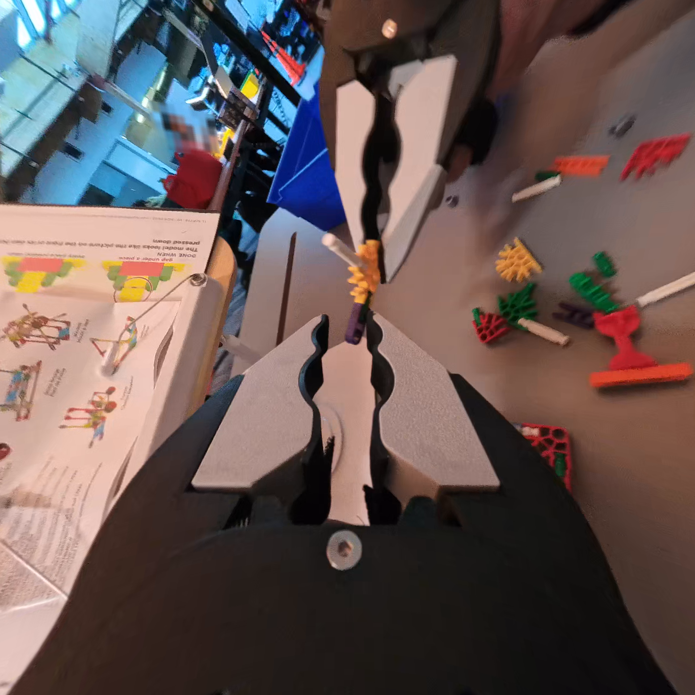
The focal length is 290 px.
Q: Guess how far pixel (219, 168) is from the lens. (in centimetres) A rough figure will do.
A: 237cm.
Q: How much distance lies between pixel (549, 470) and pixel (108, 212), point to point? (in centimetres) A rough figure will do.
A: 37cm.
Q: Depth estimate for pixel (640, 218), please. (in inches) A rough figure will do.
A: 7in.
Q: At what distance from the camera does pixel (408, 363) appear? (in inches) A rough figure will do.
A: 4in.
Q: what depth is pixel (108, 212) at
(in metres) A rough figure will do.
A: 0.27m.
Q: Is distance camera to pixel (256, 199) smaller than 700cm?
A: Yes.
